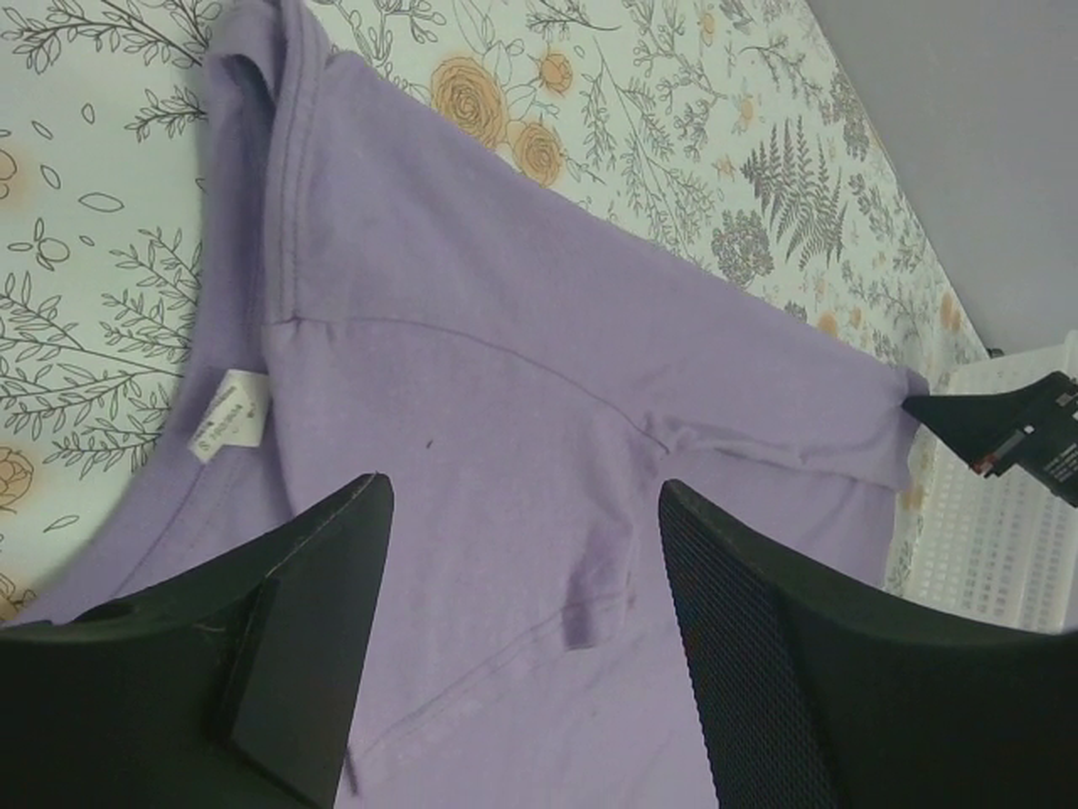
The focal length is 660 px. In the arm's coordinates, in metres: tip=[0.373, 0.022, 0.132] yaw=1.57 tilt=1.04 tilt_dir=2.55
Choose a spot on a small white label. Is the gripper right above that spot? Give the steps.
Small white label: at (233, 422)
Where the gripper would land: (296, 442)
Gap right in the picture ≈ -0.021 m
Gap up in the picture ≈ 0.009 m
Picture right, in the arm's axes = (cos(yaw), sin(yaw)) = (cos(1.57), sin(1.57)) = (0.001, 1.000)
Picture up, in the arm's axes = (-sin(yaw), cos(yaw)) = (-1.000, 0.001)
Move = gap right × picture right + gap up × picture up = -0.021 × (0.001, 1.000) + 0.009 × (-1.000, 0.001) = (-0.009, -0.021) m
Target = tip + move = (0.373, 0.022) + (-0.009, -0.021) = (0.364, 0.001) m
Distance to move = √((-0.009)² + (-0.021)²) = 0.023 m
Lined up (within 0.02 m)? 0.023 ≥ 0.02, so no
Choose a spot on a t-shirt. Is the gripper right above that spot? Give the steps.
T-shirt: at (465, 337)
Where the gripper would land: (296, 442)
Gap right in the picture ≈ 0.074 m
Gap up in the picture ≈ 0.039 m
Picture right, in the arm's axes = (cos(yaw), sin(yaw)) = (cos(1.57), sin(1.57)) = (0.001, 1.000)
Picture up, in the arm's axes = (-sin(yaw), cos(yaw)) = (-1.000, 0.001)
Move = gap right × picture right + gap up × picture up = 0.074 × (0.001, 1.000) + 0.039 × (-1.000, 0.001) = (-0.039, 0.074) m
Target = tip + move = (0.373, 0.022) + (-0.039, 0.074) = (0.334, 0.096) m
Distance to move = √((-0.039)² + 0.074²) = 0.084 m
Lined up (within 0.02 m)? 0.084 ≥ 0.02, so no
